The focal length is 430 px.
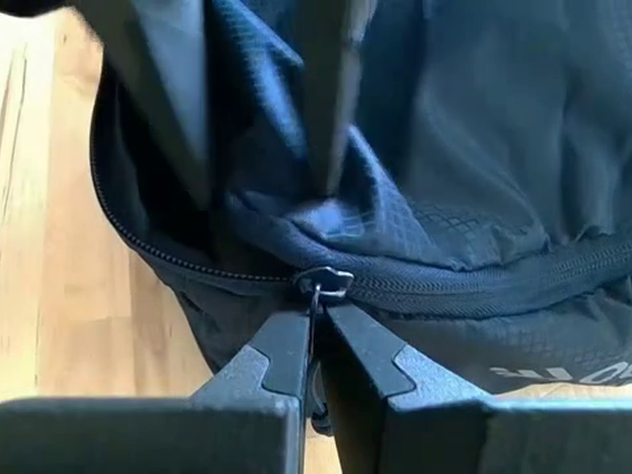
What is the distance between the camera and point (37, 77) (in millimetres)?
251

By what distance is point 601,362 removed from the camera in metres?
0.14

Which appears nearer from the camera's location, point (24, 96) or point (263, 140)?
point (263, 140)

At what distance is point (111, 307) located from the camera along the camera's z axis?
0.19 meters

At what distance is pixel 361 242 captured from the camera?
0.10 meters

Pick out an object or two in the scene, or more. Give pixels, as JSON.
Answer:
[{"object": "navy backpack", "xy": [486, 171]}]

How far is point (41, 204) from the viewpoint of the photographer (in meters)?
0.21

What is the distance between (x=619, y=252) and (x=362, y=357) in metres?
0.12

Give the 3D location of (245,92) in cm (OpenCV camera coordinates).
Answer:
(-1.6, -3.3, 9.6)

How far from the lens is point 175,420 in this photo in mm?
33

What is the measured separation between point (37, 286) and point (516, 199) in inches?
8.28

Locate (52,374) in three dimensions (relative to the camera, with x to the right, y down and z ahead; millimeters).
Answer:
(-118, 62, 179)

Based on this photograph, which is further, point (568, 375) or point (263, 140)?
point (568, 375)

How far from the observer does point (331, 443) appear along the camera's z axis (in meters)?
0.18

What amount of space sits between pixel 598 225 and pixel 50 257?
9.19 inches

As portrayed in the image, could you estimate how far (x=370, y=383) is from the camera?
6.5 cm

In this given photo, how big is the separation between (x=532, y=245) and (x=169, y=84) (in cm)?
11.9

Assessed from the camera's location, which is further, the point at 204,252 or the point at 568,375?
the point at 568,375
